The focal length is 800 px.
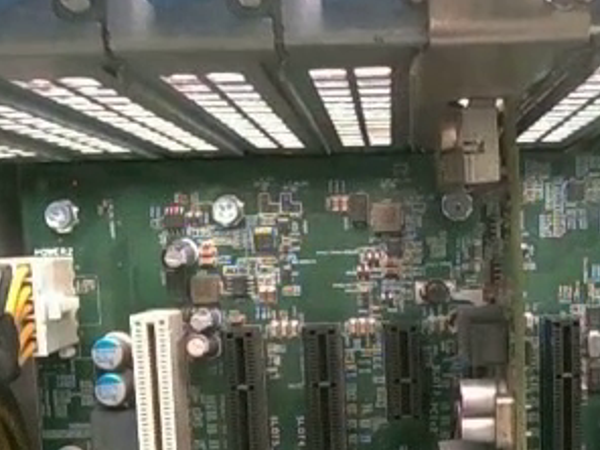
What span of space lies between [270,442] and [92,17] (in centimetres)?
13.3

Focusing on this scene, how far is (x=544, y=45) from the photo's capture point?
0.10 meters

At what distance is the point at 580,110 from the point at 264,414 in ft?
0.36

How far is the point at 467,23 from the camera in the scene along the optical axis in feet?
0.32

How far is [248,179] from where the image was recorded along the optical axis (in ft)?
0.69

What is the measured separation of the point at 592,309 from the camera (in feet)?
0.65

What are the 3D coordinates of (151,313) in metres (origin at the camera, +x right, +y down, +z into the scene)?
(-0.037, 0.023, 0.209)

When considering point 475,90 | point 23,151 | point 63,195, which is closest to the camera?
point 475,90

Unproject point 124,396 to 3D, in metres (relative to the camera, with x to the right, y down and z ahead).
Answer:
(-0.044, 0.044, 0.207)

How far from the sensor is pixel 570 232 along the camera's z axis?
201 mm

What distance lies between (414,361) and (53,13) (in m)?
0.13

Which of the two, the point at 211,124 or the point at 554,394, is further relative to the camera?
the point at 554,394

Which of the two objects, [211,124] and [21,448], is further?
[21,448]

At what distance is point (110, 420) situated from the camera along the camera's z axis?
0.686 ft

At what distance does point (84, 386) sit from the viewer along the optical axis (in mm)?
215

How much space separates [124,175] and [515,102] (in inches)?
4.39

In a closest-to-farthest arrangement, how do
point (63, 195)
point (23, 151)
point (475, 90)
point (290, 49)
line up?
1. point (290, 49)
2. point (475, 90)
3. point (23, 151)
4. point (63, 195)

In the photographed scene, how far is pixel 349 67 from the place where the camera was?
0.11 meters

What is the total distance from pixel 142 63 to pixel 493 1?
0.149 ft

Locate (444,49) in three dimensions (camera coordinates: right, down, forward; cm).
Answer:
(1.8, -2.2, 10.1)

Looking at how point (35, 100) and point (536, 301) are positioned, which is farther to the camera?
point (536, 301)

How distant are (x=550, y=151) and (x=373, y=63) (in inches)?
4.20

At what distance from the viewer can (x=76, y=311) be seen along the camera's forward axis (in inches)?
8.45
